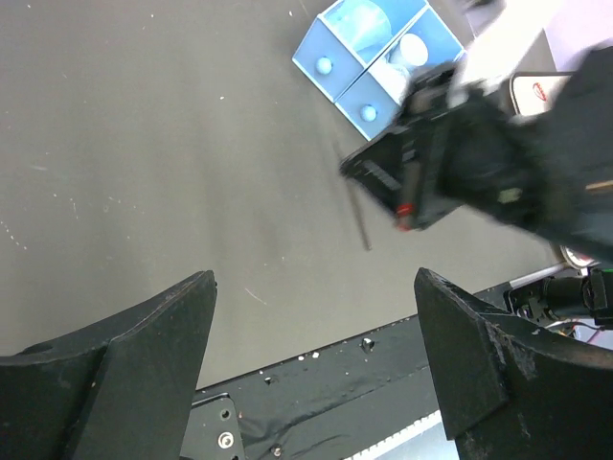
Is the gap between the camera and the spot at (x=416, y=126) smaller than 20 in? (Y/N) Y.
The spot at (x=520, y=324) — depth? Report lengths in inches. 3.5 in.
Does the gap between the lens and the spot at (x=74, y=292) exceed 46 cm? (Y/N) N.
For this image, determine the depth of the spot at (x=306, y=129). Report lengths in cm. 44.5 cm.
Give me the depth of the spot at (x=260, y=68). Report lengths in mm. 432 mm.
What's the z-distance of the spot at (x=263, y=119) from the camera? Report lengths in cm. 42.1 cm.
